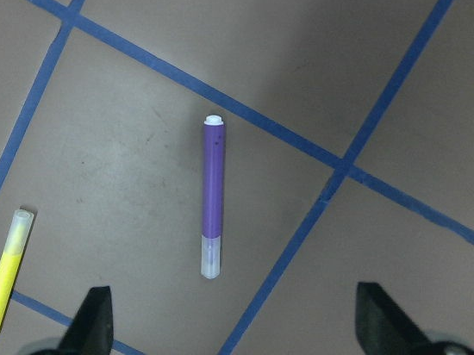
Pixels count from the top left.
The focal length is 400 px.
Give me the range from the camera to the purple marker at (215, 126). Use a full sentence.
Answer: From the viewpoint of this photo, the purple marker at (215, 126) is 0.303 meters away.
